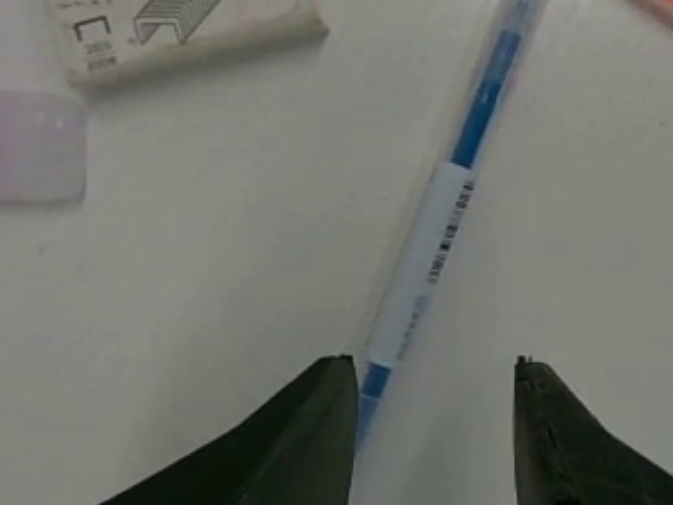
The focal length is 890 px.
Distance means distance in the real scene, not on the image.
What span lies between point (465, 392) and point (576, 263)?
4.0cm

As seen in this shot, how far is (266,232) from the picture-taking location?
0.208 metres

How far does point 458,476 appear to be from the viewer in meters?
0.211

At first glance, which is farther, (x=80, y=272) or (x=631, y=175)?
(x=80, y=272)

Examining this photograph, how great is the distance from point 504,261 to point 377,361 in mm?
37

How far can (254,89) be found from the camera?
0.203 metres

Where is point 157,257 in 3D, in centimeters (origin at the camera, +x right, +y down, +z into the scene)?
(-4.0, 0.1, 21.2)

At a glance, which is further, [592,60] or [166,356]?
[166,356]

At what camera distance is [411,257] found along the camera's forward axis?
8.02 inches

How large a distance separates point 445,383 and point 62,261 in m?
0.093

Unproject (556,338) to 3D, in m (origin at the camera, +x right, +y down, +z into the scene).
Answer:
(0.051, 0.020, 0.203)

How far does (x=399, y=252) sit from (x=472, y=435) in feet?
0.155

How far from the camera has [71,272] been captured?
21.5 cm

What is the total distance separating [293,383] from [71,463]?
112mm

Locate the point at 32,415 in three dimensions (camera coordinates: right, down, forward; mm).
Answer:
(-71, 39, 222)

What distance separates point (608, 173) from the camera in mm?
195

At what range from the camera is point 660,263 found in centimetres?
19.7

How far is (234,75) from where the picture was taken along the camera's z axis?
0.666 feet

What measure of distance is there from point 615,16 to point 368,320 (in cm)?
8.8

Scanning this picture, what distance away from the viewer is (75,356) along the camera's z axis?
0.218 metres
